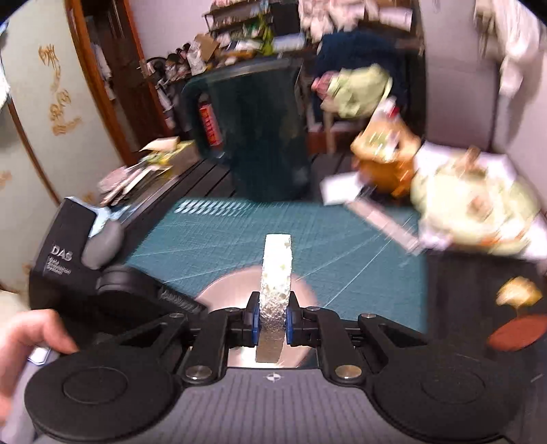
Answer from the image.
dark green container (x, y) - (253, 137)
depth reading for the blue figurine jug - blue figurine jug not found
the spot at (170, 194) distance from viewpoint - 47.2cm
